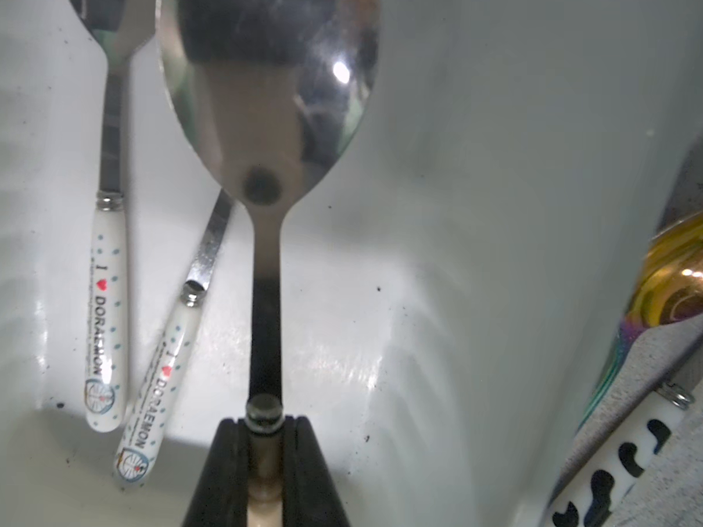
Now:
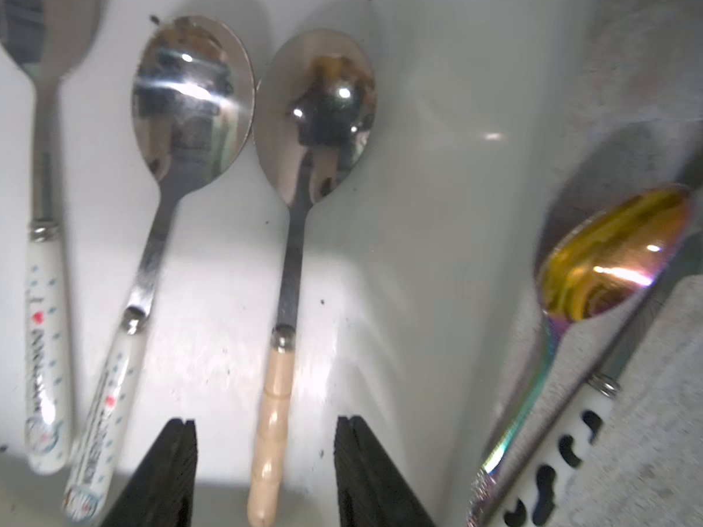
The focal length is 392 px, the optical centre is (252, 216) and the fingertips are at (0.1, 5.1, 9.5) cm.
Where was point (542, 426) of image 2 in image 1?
[601, 431]
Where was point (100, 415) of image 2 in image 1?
[156, 383]
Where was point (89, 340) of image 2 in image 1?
[146, 309]
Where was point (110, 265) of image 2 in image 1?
[171, 239]
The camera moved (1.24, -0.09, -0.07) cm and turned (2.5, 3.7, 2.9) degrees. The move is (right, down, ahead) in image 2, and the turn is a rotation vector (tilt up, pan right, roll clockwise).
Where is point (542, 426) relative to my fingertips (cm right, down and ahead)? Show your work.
Same point in image 1: (601, 431)
Lens distortion: small
With the camera's turn undone = (601, 431) rotated by (-2.5, -3.7, -2.9) degrees = (576, 424)
Disparity in x = 576 - 542 = 34 px
Pixels from centre = 576 - 252 = 324 px
Depth = (focal length · move right - pixels from centre · move ahead) / disparity = (392 · 1.24 - 324 · (-0.07)) / 34 = (486.08 - (-22.68)) / 34 = 508.76 / 34 = 15.0 cm
Right of the camera ≈ 11.1 cm
Down from the camera ≈ 7.5 cm
Offset = (right, down, depth) - fingertips = (11.1, 7.5, 15.0) - (0.1, 5.1, 9.5) = (11.0, 2.4, 5.5) cm
If I closed now, would that point be between the fingertips? no
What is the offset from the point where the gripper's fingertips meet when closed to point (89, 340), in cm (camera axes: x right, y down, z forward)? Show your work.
Same point in image 1: (146, 309)
Lens distortion: small
With the camera's turn undone = (146, 309) rotated by (-2.5, -3.7, -2.9) degrees = (122, 335)
Disparity in x = 122 - 89 = 33 px
Pixels from centre = 122 - 252 = -130 px
Depth = (focal length · move right - pixels from centre · move ahead) / disparity = (392 · 1.24 - (-130) · (-0.07)) / 33 = (486.08 - 9.1) / 33 = 476.98 / 33 = 14.5 cm
Right of the camera ≈ -6.1 cm
Down from the camera ≈ 4.3 cm
Offset = (right, down, depth) - fingertips = (-6.1, 4.3, 14.5) - (0.1, 5.1, 9.5) = (-6.2, -0.8, 5.0) cm
If I closed now, would that point be between the fingertips? no
